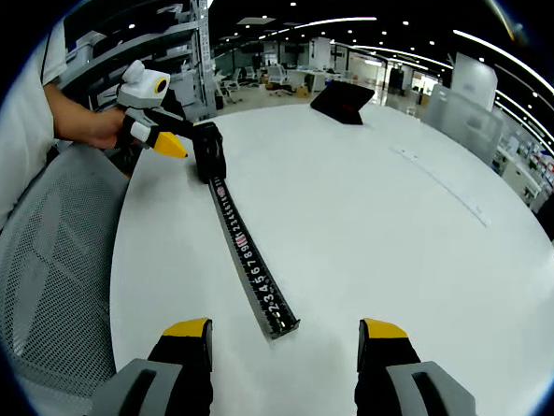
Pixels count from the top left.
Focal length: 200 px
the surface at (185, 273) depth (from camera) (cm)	18
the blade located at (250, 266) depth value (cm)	18
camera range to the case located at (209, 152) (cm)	27
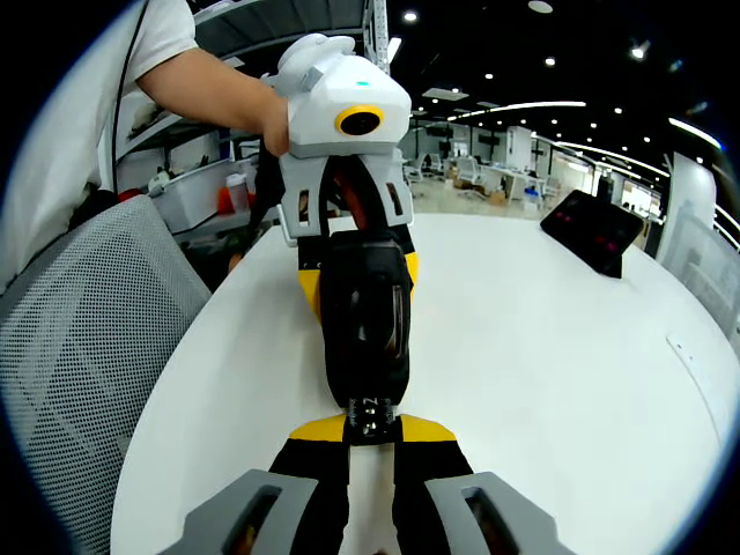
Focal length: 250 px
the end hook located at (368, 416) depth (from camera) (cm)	12
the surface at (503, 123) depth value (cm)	400
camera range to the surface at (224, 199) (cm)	95
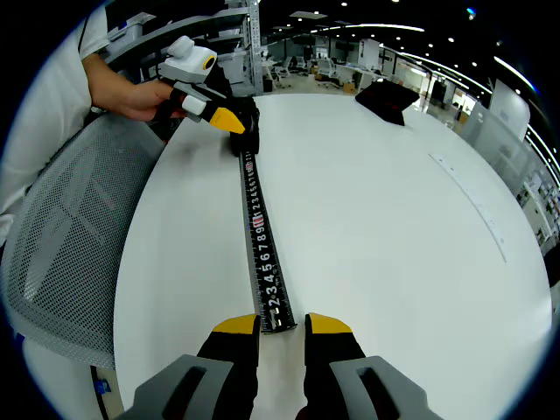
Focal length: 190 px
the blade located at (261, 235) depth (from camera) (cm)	17
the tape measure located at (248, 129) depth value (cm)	24
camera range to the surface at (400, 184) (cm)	23
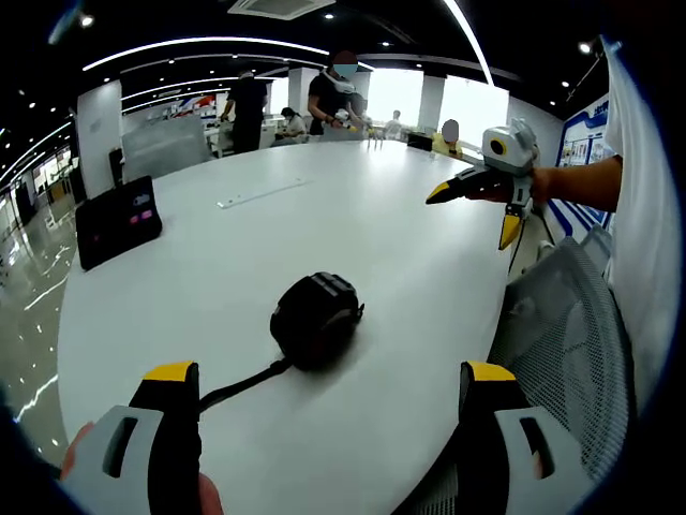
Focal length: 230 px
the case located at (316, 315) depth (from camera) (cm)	18
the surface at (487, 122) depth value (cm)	374
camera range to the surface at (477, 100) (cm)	358
